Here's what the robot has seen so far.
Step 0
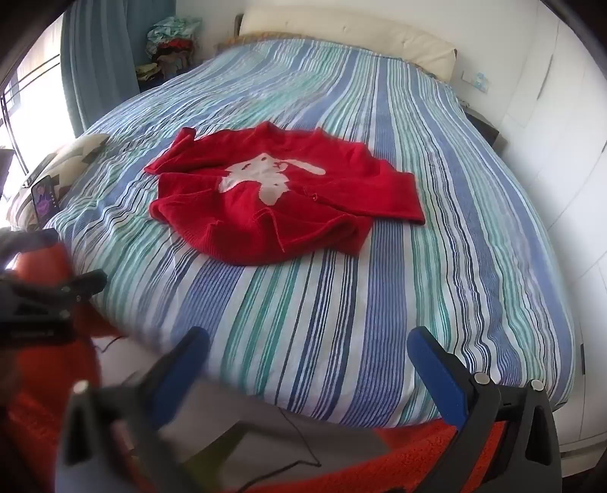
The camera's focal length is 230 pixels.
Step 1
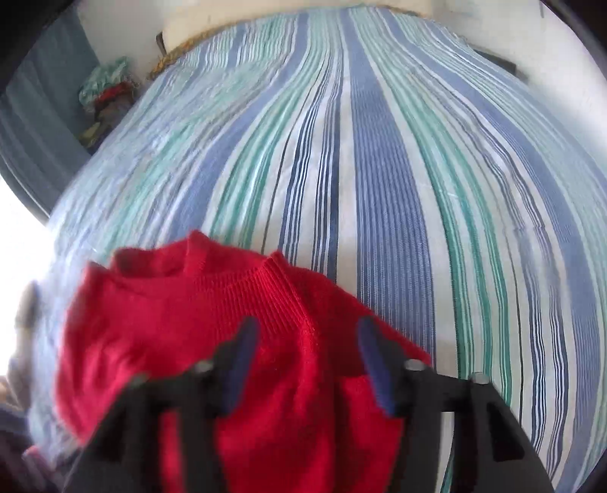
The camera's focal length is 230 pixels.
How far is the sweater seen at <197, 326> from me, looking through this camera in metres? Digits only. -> 0.157
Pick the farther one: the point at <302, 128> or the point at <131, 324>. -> point at <302, 128>
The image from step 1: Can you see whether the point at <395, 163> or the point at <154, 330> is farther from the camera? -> point at <395, 163>
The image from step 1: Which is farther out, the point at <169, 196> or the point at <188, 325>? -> point at <169, 196>
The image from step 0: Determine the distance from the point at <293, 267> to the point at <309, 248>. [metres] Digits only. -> 0.030
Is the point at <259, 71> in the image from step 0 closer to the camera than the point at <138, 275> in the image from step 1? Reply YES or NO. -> NO.
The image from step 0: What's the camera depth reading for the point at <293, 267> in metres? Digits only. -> 0.276
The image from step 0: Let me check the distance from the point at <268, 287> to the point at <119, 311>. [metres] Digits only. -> 0.204
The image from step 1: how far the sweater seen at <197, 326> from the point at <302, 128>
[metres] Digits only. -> 0.258
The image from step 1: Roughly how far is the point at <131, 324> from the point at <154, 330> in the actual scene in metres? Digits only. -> 0.040
